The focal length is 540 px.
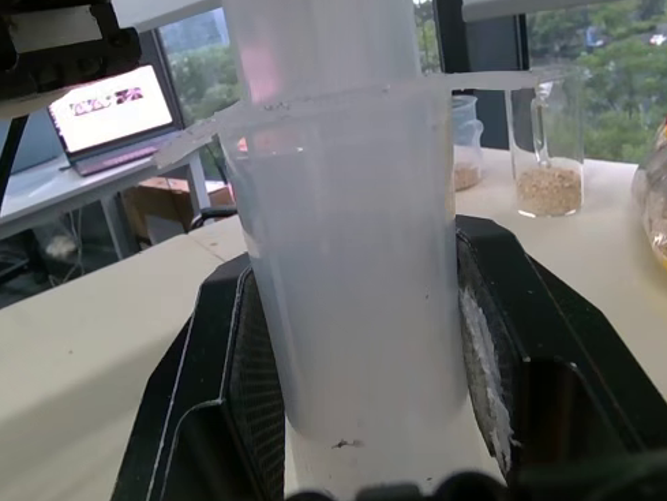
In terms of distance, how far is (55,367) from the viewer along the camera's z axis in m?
0.398

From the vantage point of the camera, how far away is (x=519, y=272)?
72 mm

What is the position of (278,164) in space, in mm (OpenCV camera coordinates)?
(-7, -11, 71)

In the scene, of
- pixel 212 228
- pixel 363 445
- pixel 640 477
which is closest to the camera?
pixel 640 477

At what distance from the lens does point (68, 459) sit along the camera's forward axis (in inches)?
12.08

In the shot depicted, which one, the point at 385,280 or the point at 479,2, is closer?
the point at 385,280

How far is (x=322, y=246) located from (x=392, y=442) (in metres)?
0.033

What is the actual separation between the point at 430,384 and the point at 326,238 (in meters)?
0.028

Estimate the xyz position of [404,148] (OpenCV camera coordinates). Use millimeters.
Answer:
(9, -13, 71)

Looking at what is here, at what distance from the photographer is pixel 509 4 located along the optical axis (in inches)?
29.84

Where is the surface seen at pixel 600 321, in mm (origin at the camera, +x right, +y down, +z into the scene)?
(32, 8, 66)

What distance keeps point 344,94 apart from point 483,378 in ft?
0.140

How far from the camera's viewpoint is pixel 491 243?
7.8 centimetres

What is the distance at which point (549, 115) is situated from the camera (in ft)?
1.494

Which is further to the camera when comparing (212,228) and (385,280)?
(212,228)

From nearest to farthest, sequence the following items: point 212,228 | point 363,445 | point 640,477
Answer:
point 640,477 < point 363,445 < point 212,228

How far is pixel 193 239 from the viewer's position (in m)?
0.639

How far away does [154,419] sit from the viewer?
0.202ft

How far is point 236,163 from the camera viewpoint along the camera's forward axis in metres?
0.074

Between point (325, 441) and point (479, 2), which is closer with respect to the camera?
point (325, 441)

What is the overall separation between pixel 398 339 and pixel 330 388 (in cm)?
1.3

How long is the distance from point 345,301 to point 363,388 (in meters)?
0.014
